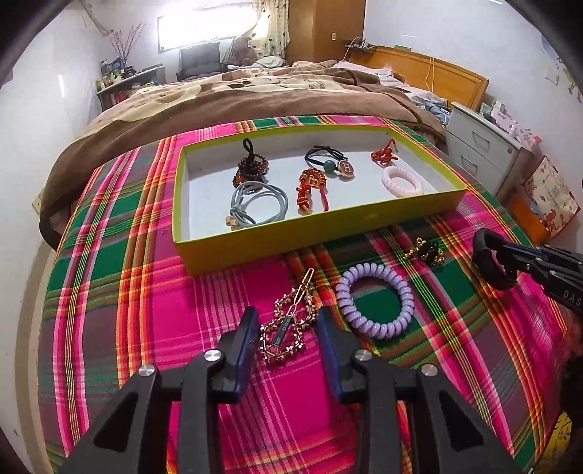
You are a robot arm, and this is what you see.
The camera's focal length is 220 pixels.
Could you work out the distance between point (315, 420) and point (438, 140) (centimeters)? 113.2 cm
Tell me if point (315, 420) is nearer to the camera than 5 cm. No
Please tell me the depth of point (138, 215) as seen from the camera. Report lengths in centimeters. 18.1 cm
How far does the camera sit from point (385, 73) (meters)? 1.154 m
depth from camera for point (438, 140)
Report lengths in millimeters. 762 mm
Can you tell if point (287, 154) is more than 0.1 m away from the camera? Yes
